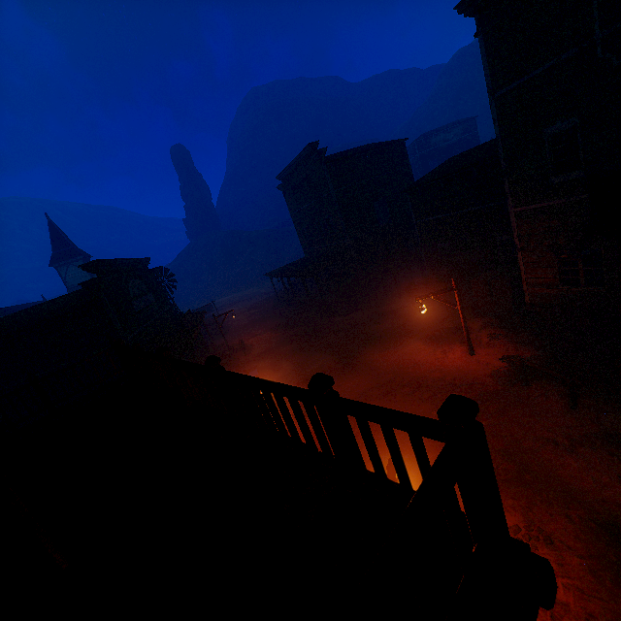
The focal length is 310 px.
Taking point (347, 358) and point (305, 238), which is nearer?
point (347, 358)

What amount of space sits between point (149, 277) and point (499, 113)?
21.9m

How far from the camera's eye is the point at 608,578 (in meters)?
5.18

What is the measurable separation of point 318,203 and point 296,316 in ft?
33.4

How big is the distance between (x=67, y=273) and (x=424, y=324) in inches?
1730

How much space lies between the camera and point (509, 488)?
716 cm

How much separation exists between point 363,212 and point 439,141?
37611 mm

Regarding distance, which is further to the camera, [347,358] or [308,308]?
[308,308]

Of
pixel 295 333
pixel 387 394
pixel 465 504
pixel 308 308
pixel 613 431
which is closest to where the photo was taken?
pixel 465 504

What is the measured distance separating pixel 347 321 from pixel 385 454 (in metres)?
13.3

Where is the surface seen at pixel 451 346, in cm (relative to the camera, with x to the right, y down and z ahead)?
(633, 163, 1393)

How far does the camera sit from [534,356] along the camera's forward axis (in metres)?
11.1

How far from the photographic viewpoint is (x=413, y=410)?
426 inches

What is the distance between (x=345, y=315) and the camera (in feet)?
77.1

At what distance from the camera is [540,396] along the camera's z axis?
371 inches

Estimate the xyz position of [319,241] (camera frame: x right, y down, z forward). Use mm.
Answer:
(886, -6668, 29844)

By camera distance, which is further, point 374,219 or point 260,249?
point 260,249

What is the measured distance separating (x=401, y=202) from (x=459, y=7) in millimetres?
16750

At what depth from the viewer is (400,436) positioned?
9.88 meters

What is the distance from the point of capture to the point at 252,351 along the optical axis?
2317 centimetres

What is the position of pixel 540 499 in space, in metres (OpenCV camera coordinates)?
(4.98, 4.08, 6.71)

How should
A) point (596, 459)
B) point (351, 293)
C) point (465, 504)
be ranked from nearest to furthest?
point (465, 504), point (596, 459), point (351, 293)

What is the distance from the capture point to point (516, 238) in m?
12.1
